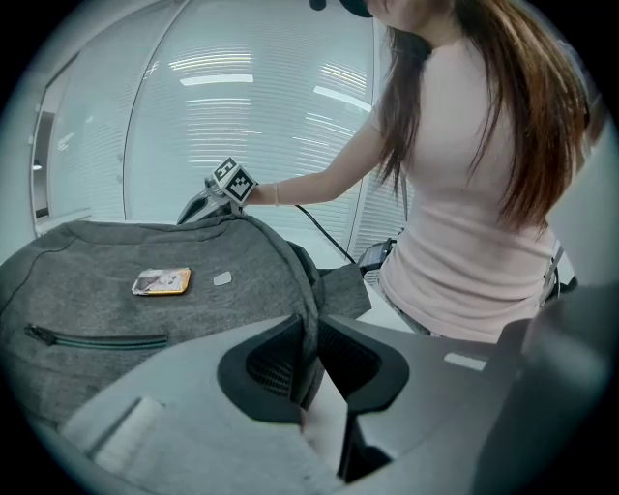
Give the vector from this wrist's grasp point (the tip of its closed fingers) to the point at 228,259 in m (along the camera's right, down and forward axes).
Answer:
(-0.120, -0.033, 0.077)

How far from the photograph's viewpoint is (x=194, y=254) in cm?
19.3

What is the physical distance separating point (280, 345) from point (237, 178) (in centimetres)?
30.9

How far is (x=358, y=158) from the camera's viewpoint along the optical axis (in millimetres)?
307

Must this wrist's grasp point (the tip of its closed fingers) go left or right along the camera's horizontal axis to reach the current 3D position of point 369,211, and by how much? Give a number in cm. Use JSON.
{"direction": "right", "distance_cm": 28.6}

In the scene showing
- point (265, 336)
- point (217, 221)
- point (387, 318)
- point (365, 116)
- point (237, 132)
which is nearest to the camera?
point (265, 336)

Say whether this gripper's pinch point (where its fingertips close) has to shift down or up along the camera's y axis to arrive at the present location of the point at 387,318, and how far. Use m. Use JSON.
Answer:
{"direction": "down", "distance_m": 0.060}

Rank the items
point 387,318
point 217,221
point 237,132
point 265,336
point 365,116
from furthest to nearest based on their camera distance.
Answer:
point 365,116 → point 237,132 → point 217,221 → point 387,318 → point 265,336

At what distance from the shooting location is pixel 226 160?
0.916 ft

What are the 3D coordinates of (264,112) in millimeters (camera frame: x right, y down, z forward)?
(-172, -511, 434)

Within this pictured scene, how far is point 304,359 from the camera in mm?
94

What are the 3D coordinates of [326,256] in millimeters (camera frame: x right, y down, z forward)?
(48, 33, 404)

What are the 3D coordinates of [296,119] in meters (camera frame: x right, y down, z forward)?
(-0.051, -0.497, 0.470)

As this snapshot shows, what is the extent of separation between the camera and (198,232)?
0.756ft

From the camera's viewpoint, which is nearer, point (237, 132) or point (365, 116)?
point (237, 132)

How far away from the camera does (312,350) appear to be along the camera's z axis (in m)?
0.10

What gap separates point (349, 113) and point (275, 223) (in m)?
0.59

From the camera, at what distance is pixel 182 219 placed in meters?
0.27

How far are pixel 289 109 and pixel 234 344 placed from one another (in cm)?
70.4

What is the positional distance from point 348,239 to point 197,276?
2.078 ft

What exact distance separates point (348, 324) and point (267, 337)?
0.05 metres

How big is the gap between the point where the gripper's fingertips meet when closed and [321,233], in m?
0.55

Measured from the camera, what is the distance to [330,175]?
339mm

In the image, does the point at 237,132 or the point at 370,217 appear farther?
the point at 370,217

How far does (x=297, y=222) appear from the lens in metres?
0.62

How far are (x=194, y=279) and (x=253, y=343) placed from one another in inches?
5.88
